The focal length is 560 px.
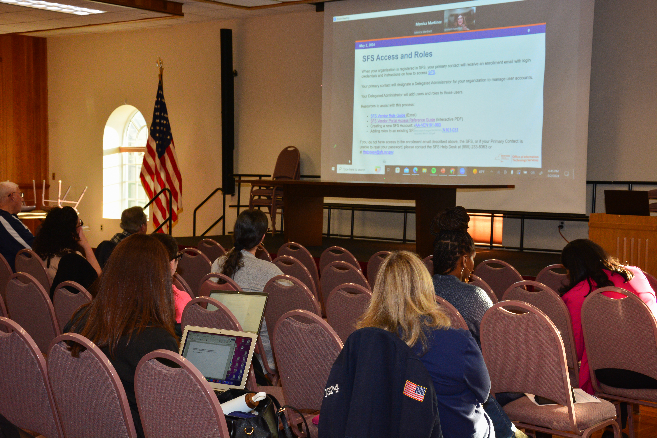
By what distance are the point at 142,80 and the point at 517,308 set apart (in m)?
9.69

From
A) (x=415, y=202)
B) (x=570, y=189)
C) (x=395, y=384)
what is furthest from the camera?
(x=415, y=202)

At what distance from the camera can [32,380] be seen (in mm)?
1739

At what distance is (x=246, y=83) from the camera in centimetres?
955

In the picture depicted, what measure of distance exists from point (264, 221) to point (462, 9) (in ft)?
15.3

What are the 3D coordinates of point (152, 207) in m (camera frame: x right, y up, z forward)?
(-3.02, 0.20, 9.69)

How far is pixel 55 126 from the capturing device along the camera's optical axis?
38.4ft

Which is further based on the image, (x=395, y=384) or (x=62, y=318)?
(x=62, y=318)

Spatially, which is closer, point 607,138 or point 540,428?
point 540,428

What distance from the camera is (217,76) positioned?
9.61 metres

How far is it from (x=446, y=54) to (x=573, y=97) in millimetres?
1538

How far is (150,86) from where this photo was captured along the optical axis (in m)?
10.3

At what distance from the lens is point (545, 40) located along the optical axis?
6191 mm

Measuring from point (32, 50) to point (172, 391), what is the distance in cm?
1207

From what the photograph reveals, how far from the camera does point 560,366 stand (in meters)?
1.91

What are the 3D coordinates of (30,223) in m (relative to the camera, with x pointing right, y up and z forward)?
(-5.75, -0.08, 10.88)

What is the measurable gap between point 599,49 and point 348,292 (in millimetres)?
5153

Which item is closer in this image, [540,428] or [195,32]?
[540,428]

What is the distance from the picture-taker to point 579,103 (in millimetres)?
6129

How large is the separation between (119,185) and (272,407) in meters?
10.6

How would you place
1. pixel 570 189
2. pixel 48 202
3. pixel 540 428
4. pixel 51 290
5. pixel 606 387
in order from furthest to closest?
pixel 48 202 > pixel 570 189 > pixel 51 290 > pixel 606 387 > pixel 540 428

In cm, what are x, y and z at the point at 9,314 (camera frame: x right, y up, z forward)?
(-175, -52, 310)

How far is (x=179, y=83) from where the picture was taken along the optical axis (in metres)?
10.0
